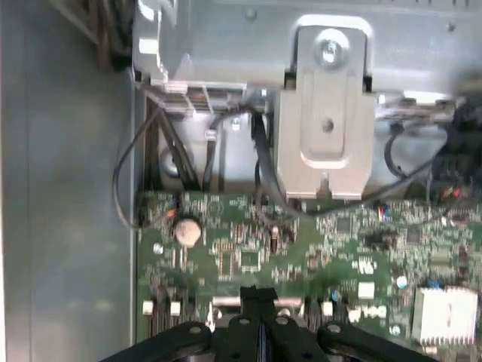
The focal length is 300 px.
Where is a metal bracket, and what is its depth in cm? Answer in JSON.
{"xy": [327, 115], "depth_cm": 15.0}
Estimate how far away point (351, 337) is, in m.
0.103
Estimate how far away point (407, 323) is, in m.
0.249
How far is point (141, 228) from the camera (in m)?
0.235
